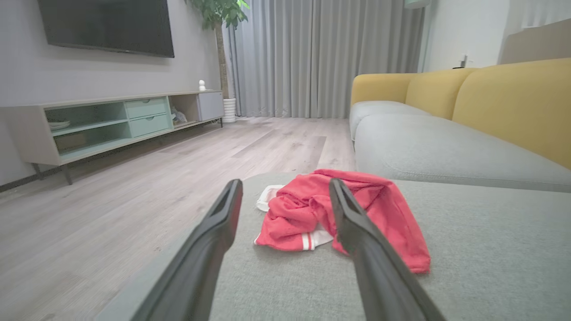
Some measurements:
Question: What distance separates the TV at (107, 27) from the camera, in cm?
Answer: approximately 163.9 cm

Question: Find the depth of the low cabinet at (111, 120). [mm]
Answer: approximately 1702 mm

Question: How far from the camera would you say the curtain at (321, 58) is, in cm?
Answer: approximately 336.3 cm

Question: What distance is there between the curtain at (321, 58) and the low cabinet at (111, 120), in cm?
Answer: approximately 289.0 cm

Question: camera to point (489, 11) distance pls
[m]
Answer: approximately 1.511 m

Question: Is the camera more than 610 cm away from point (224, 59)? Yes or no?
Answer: no

